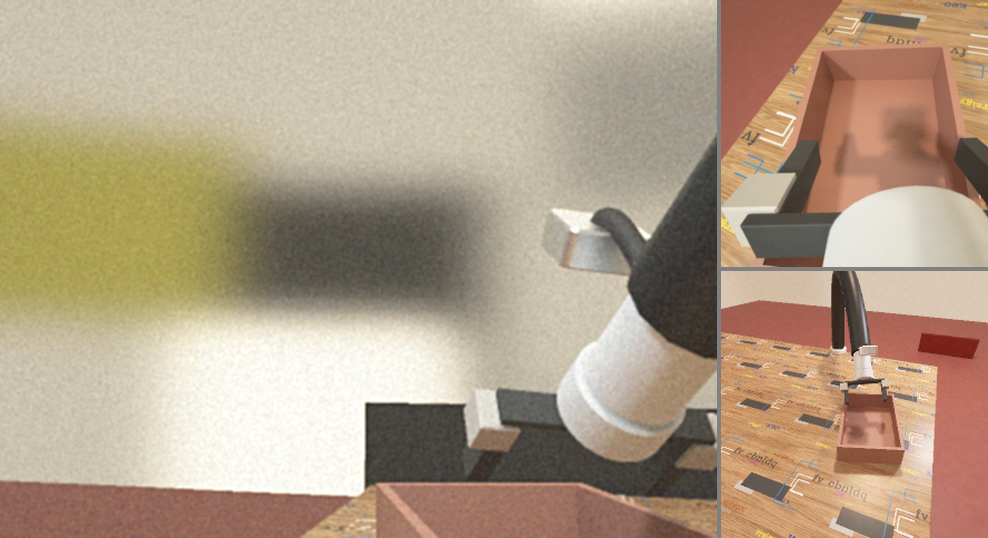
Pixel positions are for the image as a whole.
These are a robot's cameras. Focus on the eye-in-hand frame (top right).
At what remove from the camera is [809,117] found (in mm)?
204

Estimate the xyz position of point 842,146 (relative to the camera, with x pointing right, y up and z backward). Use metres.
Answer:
(-0.015, -0.017, -0.227)

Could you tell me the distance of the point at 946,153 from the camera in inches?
7.26

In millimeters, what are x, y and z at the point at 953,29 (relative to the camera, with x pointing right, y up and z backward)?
(176, 185, -300)

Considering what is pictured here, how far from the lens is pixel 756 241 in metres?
0.07

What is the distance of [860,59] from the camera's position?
239 mm

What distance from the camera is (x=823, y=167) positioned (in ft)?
0.72

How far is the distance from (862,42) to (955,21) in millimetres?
176

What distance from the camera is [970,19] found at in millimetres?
305

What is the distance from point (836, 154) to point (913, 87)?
0.479ft

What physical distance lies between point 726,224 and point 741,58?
1505 millimetres

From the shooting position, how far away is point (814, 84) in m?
0.21

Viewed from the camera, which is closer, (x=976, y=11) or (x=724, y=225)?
(x=724, y=225)

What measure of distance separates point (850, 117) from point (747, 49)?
155.2 cm

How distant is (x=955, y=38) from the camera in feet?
0.95

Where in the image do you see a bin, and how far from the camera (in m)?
(878,126), 0.232 m
